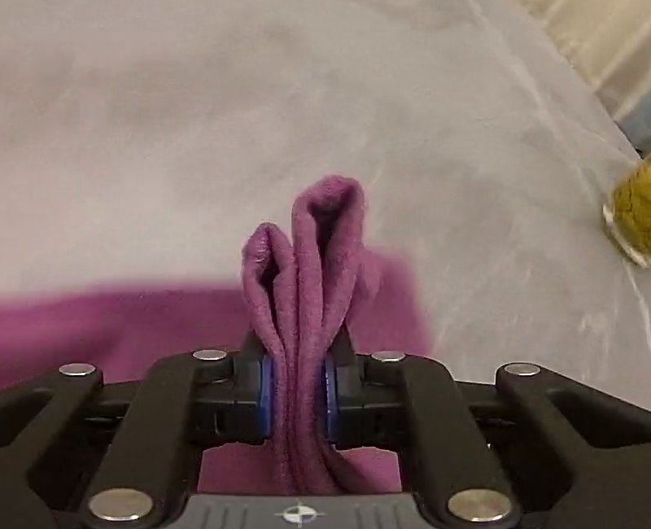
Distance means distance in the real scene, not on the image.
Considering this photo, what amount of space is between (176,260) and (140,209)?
26 millimetres

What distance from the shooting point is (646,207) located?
35.1 cm

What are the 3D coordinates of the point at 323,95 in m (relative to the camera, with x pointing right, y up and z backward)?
(-0.001, 0.090, -0.316)

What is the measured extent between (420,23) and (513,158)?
130 mm

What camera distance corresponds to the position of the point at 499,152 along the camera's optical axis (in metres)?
0.365

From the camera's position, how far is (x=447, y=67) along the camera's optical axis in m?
0.397

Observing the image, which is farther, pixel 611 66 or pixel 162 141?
pixel 611 66

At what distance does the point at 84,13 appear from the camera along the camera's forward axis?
0.268 meters

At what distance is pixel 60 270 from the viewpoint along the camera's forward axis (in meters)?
0.196

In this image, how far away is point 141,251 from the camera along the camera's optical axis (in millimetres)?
216

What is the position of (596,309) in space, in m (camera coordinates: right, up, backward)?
(0.155, -0.029, -0.324)

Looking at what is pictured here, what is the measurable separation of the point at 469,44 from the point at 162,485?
17.22 inches

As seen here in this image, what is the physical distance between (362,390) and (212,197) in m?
0.157

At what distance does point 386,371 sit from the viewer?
10.8 centimetres

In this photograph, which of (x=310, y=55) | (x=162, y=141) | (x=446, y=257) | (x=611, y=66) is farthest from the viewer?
(x=611, y=66)

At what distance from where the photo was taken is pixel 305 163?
0.280 metres

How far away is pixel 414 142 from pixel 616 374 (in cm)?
17.2

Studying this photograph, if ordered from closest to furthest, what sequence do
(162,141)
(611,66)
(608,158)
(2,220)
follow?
(2,220) → (162,141) → (608,158) → (611,66)

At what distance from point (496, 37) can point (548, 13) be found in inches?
52.96

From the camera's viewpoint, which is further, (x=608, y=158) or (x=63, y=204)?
(x=608, y=158)

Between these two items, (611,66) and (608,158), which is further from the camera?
(611,66)

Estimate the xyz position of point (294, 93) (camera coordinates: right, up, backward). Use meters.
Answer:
(-0.016, 0.088, -0.305)

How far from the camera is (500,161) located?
36.1cm
